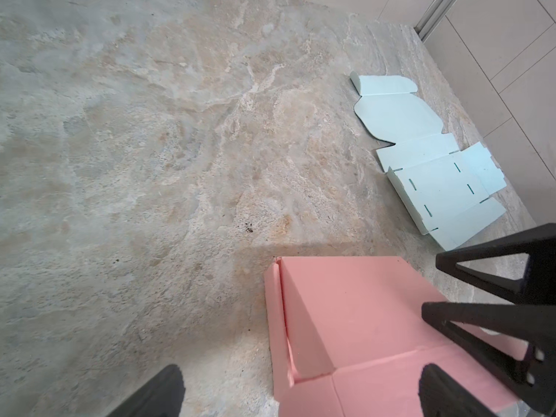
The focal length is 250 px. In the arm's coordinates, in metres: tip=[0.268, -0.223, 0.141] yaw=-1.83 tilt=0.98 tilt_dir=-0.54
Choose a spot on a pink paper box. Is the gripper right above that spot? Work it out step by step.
Pink paper box: at (355, 344)
Spot straight below the gripper: (234, 372)
Gap right in the picture ≈ 0.053 m
Gap up in the picture ≈ 0.014 m
Picture right, in the arm's axes = (cos(yaw), sin(yaw)) = (cos(-1.83), sin(-1.83)) = (-0.256, -0.967)
Picture up, in the arm's axes = (-sin(yaw), cos(yaw)) = (0.967, -0.256)
Move = gap right * picture right + gap up * picture up = 0.053 * (-0.256, -0.967) + 0.014 * (0.967, -0.256) = (0.000, -0.055) m
Goal = tip + move = (0.268, -0.223) + (0.000, -0.055) = (0.268, -0.278) m
Distance to move = sqrt(0.000^2 + (-0.055)^2) = 0.055 m
Lined up (within 0.02 m)? 0.055 >= 0.02, so no
